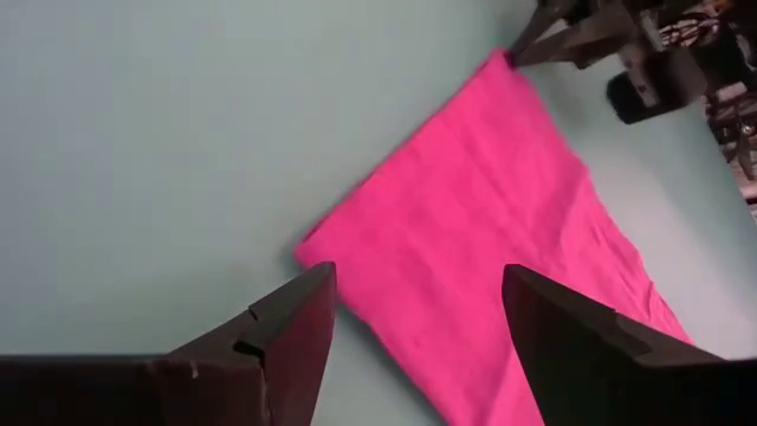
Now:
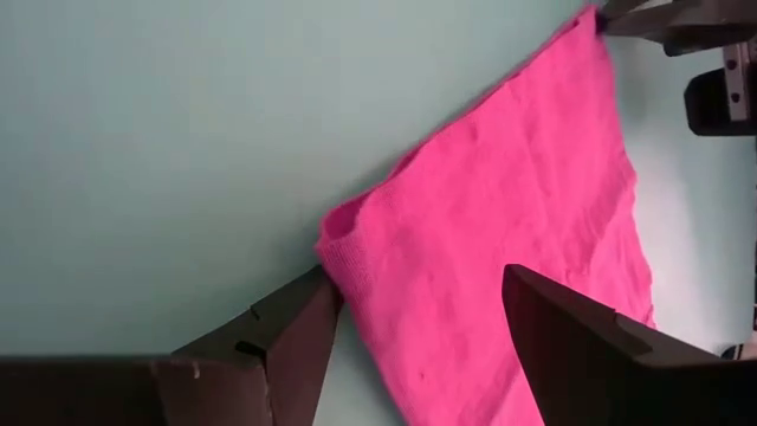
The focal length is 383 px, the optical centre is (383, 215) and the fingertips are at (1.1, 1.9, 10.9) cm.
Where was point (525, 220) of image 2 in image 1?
[485, 216]
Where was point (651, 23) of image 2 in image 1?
[550, 50]
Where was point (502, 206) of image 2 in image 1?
[459, 207]
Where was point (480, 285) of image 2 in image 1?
[455, 271]
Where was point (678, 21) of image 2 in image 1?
[568, 44]
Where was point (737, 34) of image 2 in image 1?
[617, 43]
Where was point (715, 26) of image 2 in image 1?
[600, 41]
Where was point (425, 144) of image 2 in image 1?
[374, 170]
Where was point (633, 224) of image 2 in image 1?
[603, 209]
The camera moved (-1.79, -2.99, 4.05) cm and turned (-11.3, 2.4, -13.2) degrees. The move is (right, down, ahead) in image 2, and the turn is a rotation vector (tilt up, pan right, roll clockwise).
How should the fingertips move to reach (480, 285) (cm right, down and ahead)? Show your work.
In image 1: (455, 271)
Lens distortion: small
Corrected for the turn = (455, 271) rotated by (11.3, -2.4, 13.2) degrees = (432, 208)
Disparity in y = 208 - 285 = -77 px
Pixels from centre = 208 - 215 = -7 px
Depth = (focal length * move down - pixels from centre * move ahead) / disparity = (383 * (-2.99) - (-7) * 4.05) / (-77) = (-1145.17 - (-28.35)) / (-77) = -1116.82 / (-77) = 14.5 cm
Right of the camera = (x - centre x) * depth / focal length = (480 - 383) * 14.5 / 383 = 3.7 cm
Down from the camera = (y - centre y) * depth / focal length = (285 - 215) * 14.5 / 383 = 2.7 cm
Offset = (right, down, depth) - fingertips = (3.7, 2.7, 14.5) - (1.1, 1.9, 10.9) = (2.6, 0.8, 3.6) cm
Between the fingers? no
